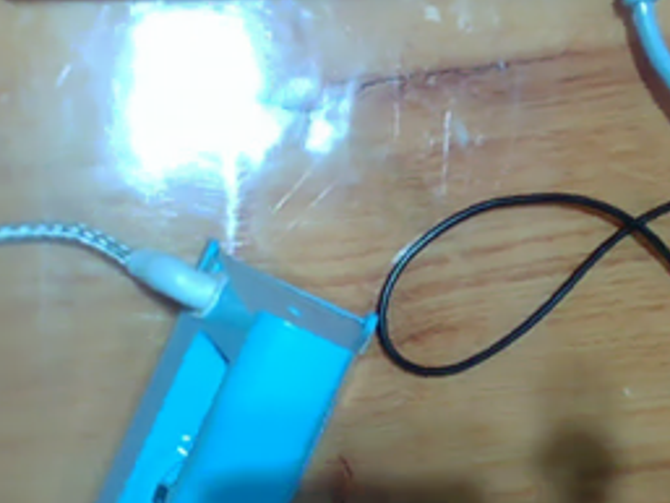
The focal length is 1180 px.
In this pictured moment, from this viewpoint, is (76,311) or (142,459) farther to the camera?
(76,311)

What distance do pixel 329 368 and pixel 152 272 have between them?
7.6 cm

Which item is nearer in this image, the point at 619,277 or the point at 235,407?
the point at 235,407

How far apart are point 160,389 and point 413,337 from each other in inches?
3.88

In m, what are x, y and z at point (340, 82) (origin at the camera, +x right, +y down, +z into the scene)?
(0.002, -0.061, 0.429)

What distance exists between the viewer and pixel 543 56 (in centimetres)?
43.6

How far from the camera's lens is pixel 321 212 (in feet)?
1.41

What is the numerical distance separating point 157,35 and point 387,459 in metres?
0.17

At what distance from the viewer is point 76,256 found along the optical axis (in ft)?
1.38

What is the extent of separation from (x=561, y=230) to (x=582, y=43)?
0.07 metres

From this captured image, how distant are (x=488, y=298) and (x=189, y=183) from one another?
0.12 meters

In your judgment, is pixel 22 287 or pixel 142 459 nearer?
pixel 142 459

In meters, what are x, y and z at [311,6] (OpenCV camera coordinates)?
(-0.009, -0.088, 0.429)

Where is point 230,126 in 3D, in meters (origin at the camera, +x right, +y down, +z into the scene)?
(-0.038, -0.045, 0.425)

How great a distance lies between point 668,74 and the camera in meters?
0.42

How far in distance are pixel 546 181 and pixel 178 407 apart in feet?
0.52

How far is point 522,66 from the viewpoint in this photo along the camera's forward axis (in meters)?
0.44

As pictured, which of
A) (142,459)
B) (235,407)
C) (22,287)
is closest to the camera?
(235,407)

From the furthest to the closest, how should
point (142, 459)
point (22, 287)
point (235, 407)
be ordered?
point (22, 287), point (142, 459), point (235, 407)

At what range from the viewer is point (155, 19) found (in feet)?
1.39

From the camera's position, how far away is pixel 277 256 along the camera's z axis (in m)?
0.43

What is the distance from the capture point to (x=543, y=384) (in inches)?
17.17

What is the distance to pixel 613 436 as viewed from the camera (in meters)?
0.44
